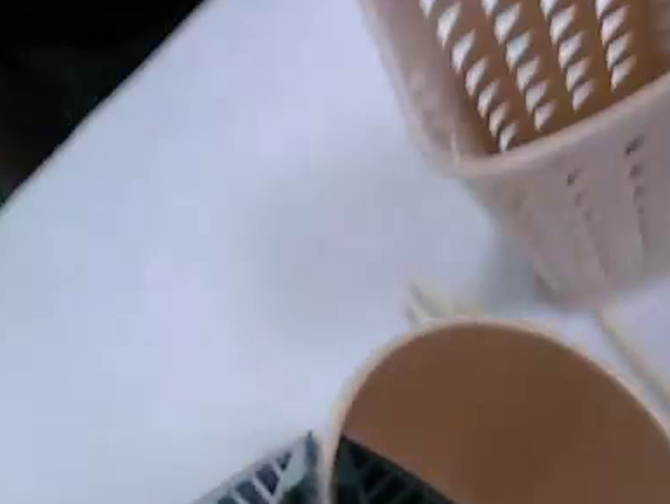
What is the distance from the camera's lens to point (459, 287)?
338 mm

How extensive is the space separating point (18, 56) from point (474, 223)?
0.607 meters

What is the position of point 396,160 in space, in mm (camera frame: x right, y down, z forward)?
(29, -42, 365)

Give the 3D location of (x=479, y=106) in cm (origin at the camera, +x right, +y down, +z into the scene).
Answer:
(5.0, -5.0, 27.5)

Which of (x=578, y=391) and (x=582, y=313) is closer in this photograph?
(x=578, y=391)

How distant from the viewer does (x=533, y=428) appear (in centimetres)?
18.4

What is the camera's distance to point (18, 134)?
3.671 ft

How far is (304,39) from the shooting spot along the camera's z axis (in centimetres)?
40.3

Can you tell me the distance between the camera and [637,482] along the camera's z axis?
0.170 meters

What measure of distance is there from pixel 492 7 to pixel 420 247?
12.9 cm

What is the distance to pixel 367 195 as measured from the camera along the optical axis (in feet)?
1.207

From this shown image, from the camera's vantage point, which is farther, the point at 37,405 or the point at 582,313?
the point at 37,405

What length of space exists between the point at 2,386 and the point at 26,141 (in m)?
0.763

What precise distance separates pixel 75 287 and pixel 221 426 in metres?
0.124

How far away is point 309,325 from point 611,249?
15.3cm

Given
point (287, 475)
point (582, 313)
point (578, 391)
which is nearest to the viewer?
point (287, 475)

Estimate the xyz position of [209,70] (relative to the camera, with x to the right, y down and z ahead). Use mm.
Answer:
(-66, -95, 426)

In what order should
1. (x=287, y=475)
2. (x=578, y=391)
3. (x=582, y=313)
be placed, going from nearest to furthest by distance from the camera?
(x=287, y=475), (x=578, y=391), (x=582, y=313)

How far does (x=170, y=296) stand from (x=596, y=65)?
232 millimetres

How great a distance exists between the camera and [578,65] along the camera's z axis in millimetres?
280

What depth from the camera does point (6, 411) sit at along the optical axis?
43.3 centimetres

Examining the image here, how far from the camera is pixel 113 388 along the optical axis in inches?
15.96

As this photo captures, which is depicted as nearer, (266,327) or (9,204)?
(266,327)
